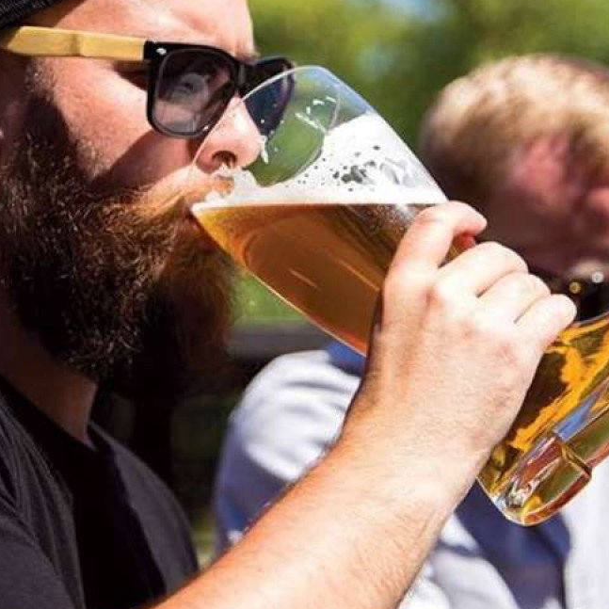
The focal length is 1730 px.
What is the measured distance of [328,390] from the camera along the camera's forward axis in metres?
2.84

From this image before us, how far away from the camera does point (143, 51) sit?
7.00 ft

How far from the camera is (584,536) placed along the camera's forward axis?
2.84 meters

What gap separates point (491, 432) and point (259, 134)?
46 cm

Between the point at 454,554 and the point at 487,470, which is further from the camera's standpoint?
the point at 454,554

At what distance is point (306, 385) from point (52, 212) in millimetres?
875

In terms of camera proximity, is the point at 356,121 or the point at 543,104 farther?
the point at 543,104

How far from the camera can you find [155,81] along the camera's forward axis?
212 cm

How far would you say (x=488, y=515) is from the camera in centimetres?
277

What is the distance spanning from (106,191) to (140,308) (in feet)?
0.48

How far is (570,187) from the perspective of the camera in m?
3.12

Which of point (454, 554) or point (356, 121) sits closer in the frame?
point (356, 121)

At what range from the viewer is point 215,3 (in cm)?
224

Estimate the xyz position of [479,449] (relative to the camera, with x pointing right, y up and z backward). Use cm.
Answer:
(17, -14, -167)

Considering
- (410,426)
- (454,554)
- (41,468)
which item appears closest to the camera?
(410,426)

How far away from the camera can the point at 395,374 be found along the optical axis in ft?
5.43

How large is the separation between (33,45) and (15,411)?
0.45m

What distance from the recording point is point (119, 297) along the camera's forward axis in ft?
6.91

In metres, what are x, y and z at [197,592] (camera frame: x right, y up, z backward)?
(-0.09, -0.25, -1.51)

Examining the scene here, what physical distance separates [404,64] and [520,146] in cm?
2072

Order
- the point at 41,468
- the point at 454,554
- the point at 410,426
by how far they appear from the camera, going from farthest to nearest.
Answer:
1. the point at 454,554
2. the point at 41,468
3. the point at 410,426

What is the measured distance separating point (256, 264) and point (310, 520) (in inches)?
18.4

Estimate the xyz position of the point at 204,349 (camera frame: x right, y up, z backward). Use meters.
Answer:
(-0.13, -0.06, -2.22)
